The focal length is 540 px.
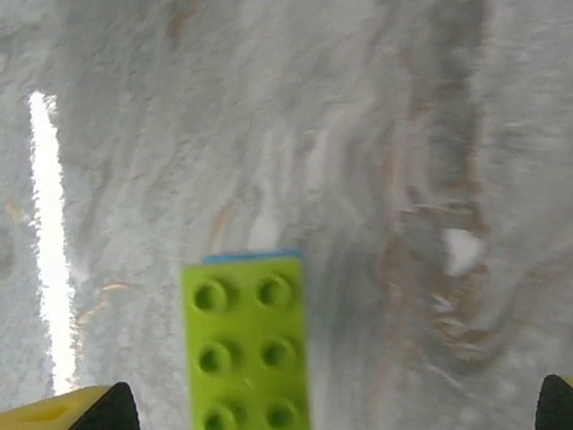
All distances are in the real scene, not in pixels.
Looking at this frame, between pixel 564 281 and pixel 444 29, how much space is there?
13.2 cm

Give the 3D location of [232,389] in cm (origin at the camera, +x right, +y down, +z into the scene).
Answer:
(-1.4, 4.5, 14.2)

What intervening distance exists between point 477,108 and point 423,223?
0.061 meters

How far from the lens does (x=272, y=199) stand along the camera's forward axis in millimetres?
249

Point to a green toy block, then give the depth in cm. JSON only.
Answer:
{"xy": [248, 423], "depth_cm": 14.1}

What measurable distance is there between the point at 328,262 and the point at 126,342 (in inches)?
3.87

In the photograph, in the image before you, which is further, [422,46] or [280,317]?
[422,46]

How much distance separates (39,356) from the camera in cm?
25.1

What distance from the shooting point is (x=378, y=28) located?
24.8 centimetres

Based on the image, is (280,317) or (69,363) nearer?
(280,317)

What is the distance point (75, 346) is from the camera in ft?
0.823

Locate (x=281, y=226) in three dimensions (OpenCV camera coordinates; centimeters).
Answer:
(-0.2, 0.5, 24.9)

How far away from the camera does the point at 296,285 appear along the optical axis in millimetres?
143

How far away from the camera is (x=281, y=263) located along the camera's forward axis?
0.143m

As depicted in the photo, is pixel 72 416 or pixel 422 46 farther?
pixel 422 46

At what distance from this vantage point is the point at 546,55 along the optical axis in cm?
24.6

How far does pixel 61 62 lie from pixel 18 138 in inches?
1.55

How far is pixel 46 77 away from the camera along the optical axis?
252 mm
